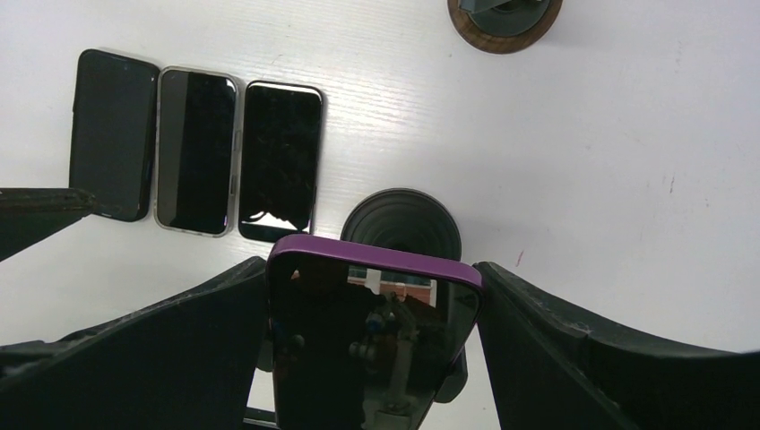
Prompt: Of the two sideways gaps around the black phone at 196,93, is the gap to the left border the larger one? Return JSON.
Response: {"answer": "no"}

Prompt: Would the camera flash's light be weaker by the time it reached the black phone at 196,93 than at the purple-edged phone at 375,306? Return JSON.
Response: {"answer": "yes"}

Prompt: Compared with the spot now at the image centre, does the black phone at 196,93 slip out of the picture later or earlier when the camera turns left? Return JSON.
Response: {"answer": "later"}

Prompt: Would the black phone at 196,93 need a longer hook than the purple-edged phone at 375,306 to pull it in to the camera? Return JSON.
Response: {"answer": "yes"}

